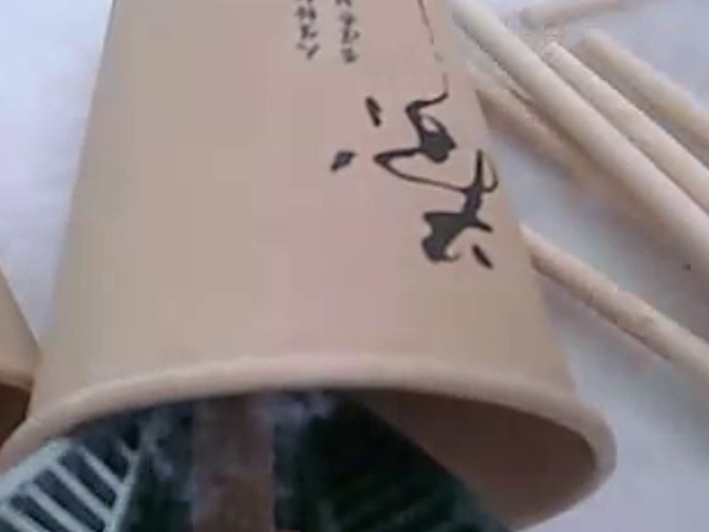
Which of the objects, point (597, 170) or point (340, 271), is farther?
point (597, 170)

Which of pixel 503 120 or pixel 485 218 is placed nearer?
pixel 485 218

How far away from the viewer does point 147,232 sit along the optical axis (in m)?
0.109

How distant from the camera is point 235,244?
104 mm

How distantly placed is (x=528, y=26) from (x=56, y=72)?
0.268ft

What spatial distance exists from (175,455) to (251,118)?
1.54 inches

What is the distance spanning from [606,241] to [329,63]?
5.7 cm

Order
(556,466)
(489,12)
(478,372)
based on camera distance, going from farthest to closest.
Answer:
(489,12), (556,466), (478,372)

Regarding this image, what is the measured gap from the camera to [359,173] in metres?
0.110

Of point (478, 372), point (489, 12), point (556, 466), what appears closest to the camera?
point (478, 372)

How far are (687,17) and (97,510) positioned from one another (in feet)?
0.366

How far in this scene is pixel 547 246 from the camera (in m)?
0.154

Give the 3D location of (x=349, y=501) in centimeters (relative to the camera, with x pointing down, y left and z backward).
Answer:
(2.4, 0.1, -10.9)

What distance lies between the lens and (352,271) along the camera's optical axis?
0.103 meters

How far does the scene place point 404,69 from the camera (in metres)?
0.121

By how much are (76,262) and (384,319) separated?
0.124ft

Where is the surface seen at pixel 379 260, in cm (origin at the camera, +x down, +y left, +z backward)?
(-0.1, -0.2, -10.4)

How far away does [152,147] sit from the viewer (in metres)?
0.115

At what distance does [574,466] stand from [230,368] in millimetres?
51

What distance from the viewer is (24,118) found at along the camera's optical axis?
0.590 ft

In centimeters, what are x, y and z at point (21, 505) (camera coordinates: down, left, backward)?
(2.4, 3.3, -10.2)

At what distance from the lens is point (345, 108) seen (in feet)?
0.375

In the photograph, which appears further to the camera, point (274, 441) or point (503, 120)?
point (503, 120)
